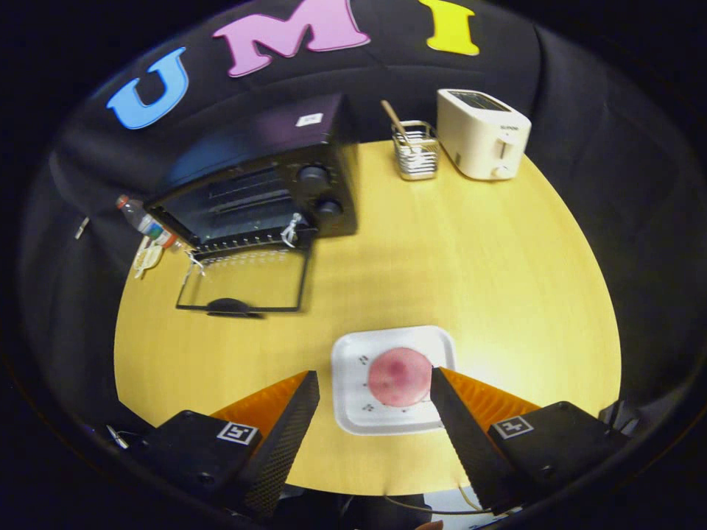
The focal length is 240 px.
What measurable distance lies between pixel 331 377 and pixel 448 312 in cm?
18.4

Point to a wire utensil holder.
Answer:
(416, 150)

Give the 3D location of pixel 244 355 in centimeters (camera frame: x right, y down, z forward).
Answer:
(-17.4, 16.0, 31.9)

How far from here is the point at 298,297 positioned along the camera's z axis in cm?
33.0

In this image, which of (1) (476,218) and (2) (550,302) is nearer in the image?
(2) (550,302)

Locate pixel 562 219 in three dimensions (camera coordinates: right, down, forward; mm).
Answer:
(411, -108, 324)

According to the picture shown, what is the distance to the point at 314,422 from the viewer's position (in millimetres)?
242

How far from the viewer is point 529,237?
32.3 cm

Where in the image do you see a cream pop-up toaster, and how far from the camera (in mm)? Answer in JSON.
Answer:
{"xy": [483, 132], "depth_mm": 294}

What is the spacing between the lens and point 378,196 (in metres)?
0.45

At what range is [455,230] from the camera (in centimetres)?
36.4

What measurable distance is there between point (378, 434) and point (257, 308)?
10.38 inches

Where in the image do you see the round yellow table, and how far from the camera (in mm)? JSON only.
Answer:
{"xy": [485, 280], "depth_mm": 304}

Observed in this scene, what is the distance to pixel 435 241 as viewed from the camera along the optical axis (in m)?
0.36

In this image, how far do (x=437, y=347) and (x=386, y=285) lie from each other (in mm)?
123

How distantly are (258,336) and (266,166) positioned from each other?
0.918 feet

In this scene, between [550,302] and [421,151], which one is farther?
[421,151]

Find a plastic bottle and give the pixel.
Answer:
(143, 218)

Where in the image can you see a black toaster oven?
[265, 179]

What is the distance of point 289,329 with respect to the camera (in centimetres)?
33.0

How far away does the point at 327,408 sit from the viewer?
25.3 centimetres

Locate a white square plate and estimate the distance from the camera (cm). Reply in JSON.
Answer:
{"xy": [356, 353], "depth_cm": 28.7}

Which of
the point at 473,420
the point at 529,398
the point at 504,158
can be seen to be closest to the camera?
the point at 473,420
